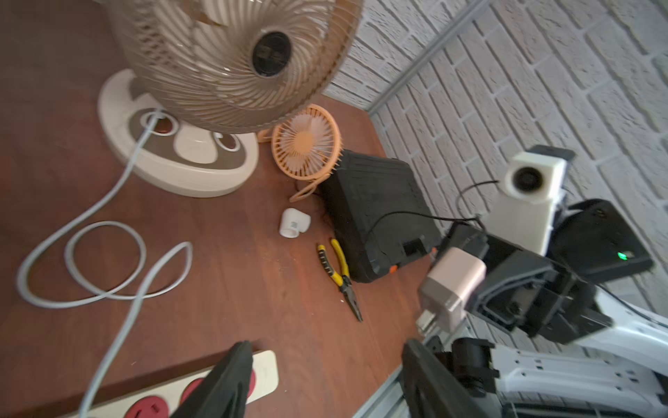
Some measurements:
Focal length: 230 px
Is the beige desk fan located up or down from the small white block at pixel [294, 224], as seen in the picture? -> up
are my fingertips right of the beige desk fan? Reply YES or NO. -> YES
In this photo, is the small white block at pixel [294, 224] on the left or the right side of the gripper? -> left
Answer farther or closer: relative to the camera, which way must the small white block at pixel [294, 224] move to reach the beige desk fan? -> closer
